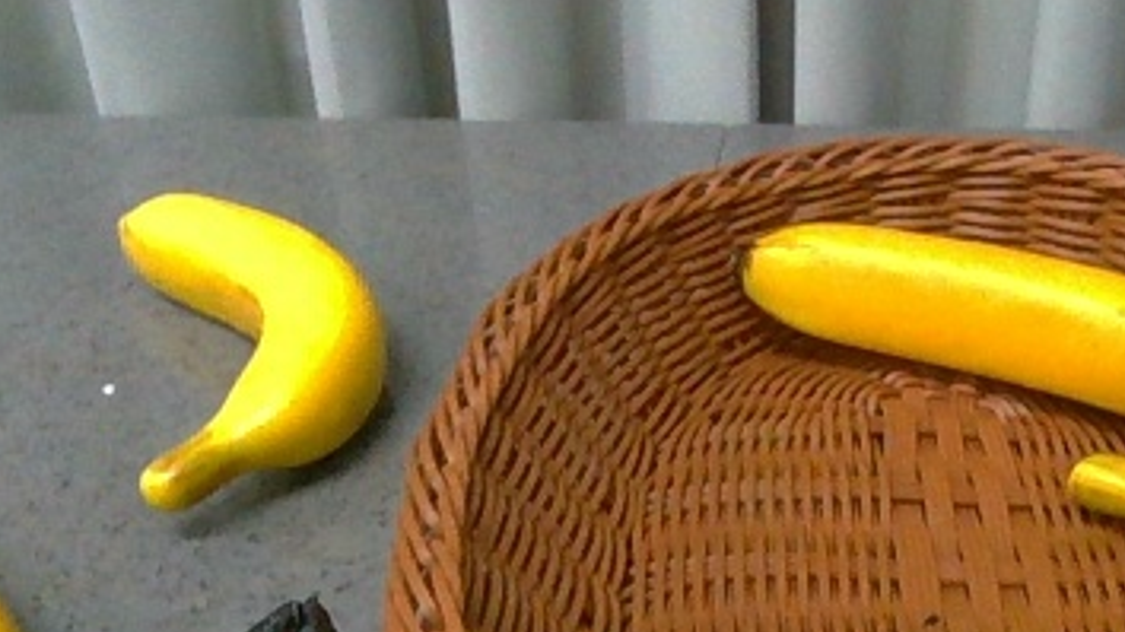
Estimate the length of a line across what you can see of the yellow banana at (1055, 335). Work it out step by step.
Physical span ≈ 3.8 cm
Opposite edges: (1039, 388), (1078, 263)
Span in pixels = √((1078 - 1039)² + (388 - 263)²) = 131 px
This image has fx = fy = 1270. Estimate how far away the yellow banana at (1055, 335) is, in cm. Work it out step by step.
Distance = focal length · physical span / span in pixels = 1270 · 3.8 / 131 = 36.8 cm
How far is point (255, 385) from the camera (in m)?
0.367
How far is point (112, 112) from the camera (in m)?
0.658
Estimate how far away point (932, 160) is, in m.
0.415
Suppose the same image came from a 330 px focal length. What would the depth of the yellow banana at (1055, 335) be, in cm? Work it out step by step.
Distance = focal length · physical span / span in pixels = 330 · 3.8 / 131 = 9.6 cm
